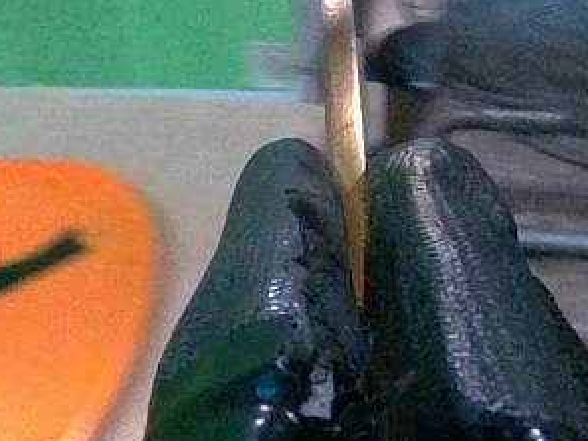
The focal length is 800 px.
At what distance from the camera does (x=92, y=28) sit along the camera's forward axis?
15.42 inches

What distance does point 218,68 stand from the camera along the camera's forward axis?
15.50 inches

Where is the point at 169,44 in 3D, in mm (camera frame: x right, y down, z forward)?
(-62, -87, 389)

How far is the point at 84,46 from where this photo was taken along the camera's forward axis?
40.0 centimetres

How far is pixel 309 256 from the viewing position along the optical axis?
0.238 feet

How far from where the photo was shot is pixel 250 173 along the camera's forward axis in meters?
0.09

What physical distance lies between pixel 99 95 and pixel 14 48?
0.164ft

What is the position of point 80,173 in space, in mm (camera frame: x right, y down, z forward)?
(-98, -22, 367)

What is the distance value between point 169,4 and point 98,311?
0.16m

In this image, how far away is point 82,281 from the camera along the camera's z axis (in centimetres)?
30.1

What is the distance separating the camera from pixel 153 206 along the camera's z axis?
0.34m

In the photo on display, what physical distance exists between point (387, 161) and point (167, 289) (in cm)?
21.8

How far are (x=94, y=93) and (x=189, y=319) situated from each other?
36.8 cm

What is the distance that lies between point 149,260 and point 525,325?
25.7 centimetres

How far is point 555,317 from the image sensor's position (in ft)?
0.22

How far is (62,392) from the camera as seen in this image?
0.26 m

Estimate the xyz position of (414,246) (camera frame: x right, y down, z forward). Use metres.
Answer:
(0.011, 0.002, 0.074)
